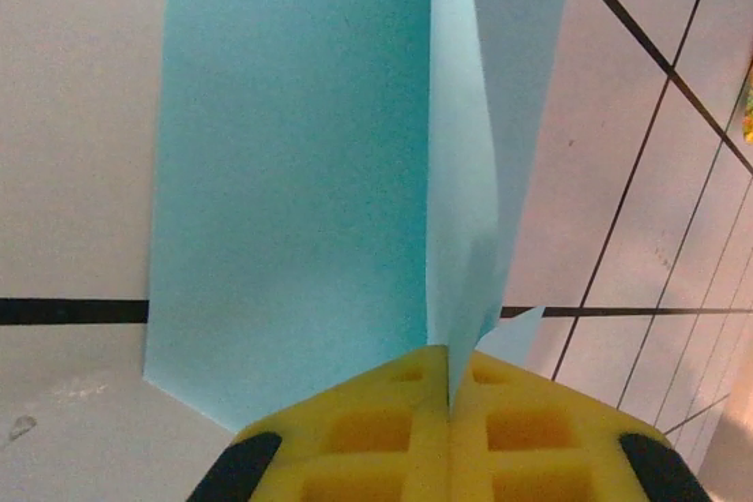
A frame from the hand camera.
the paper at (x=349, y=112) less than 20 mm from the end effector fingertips No.
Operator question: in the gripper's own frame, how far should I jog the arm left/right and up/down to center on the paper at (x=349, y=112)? Left by 18 mm, up by 38 mm.
